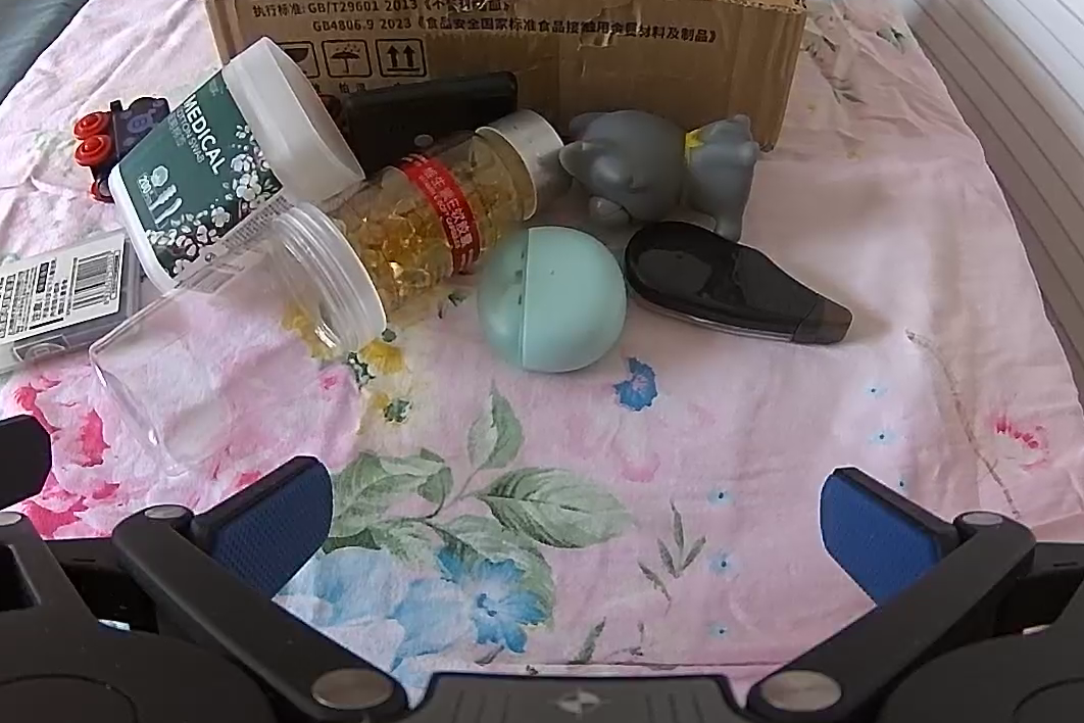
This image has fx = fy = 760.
Considering only the image's vertical axis, the way the grey toy lies from the teal egg is up.
For the teal egg versus the floral cloth at (624, 512) in the camera frame, the vertical direction is up.
